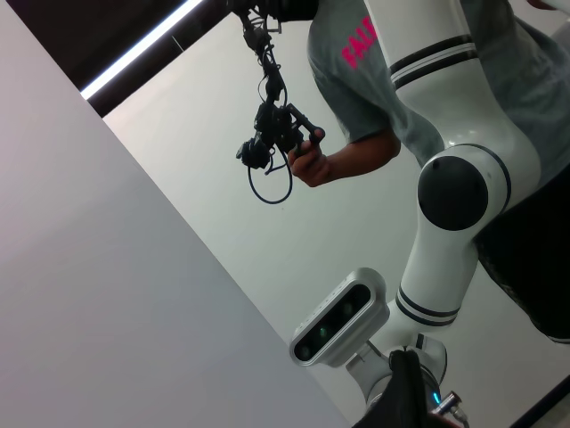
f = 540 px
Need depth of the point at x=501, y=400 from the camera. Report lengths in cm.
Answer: 249.2 cm
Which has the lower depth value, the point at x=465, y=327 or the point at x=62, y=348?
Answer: the point at x=62, y=348
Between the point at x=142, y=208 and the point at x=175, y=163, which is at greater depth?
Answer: the point at x=175, y=163
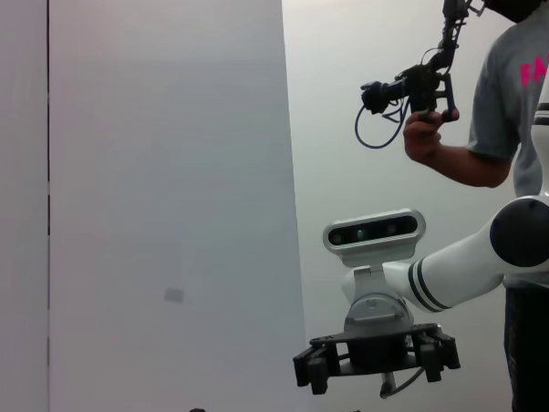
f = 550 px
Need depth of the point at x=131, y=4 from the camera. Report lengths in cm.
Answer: 96.1 cm
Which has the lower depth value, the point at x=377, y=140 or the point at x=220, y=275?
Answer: the point at x=220, y=275
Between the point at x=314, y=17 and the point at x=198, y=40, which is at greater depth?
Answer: the point at x=314, y=17
